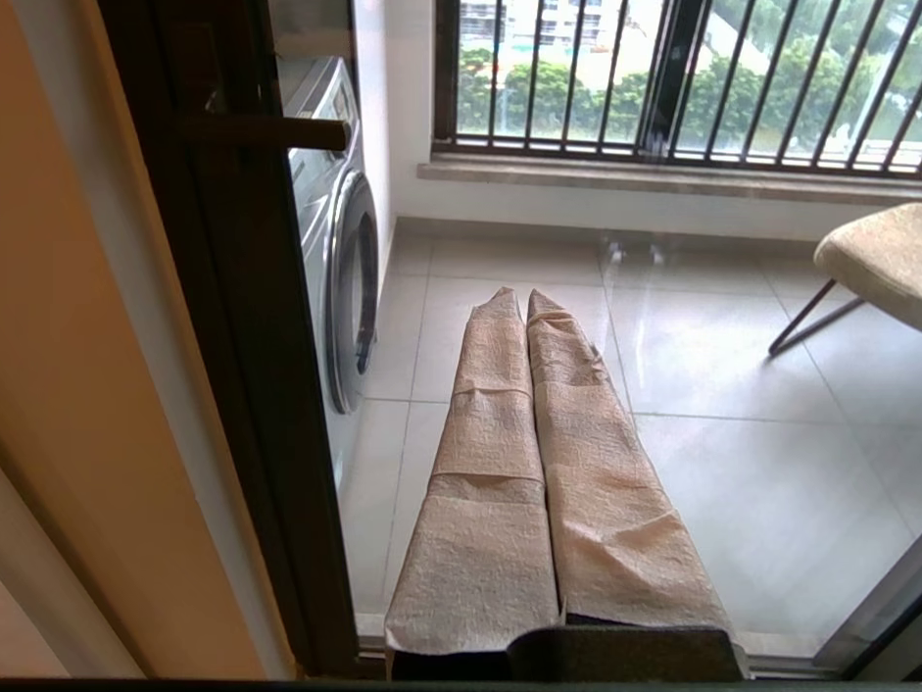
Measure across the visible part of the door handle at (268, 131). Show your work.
True size ≈ 12.7 cm
Endpoints: (173, 126), (349, 136)
Size in pixels = √((349 − 173)² + (136 − 126)²) = 176 px
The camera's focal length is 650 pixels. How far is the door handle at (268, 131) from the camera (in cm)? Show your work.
Depth = focal length × true size / size in pixels = 650 × 12.7 / 176 = 46.9 cm
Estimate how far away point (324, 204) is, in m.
1.05
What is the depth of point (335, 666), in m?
1.13
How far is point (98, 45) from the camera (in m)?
0.46
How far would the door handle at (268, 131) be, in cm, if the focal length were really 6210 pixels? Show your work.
Depth = focal length × true size / size in pixels = 6210 × 12.7 / 176 = 448.1 cm
